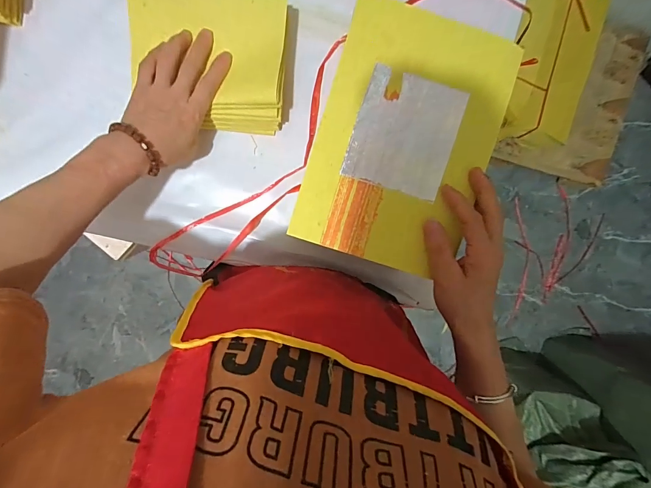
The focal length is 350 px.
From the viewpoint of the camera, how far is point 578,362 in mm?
1360

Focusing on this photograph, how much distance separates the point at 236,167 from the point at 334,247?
0.197 meters

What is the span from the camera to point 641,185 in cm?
143.9

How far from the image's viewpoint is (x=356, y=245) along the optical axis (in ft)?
1.062

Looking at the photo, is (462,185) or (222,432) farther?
(462,185)

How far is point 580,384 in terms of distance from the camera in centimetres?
135.6

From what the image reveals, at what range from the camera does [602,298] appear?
5.086 feet

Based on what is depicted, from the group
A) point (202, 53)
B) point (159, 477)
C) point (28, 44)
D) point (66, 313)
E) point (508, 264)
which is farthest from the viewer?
point (508, 264)

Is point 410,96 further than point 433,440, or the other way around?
point 410,96

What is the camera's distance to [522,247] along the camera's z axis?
145.1 centimetres

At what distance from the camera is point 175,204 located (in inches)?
17.08

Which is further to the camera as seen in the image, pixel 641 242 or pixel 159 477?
pixel 641 242

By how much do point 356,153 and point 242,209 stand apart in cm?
19.2

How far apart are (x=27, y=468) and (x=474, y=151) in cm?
37.1

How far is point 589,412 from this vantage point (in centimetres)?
115.3

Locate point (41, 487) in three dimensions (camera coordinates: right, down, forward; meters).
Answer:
(-0.111, 0.095, 0.132)

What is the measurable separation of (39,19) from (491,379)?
0.631 meters

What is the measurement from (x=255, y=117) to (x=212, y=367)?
296 millimetres

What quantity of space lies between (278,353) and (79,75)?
481 mm

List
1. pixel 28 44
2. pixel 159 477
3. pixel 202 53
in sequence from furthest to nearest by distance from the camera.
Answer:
pixel 28 44, pixel 202 53, pixel 159 477

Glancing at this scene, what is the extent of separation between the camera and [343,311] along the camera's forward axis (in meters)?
0.277

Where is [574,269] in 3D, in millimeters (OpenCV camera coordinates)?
(1063, 108, 1544)

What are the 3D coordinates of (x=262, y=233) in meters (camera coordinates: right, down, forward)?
(-0.082, -0.014, 0.448)
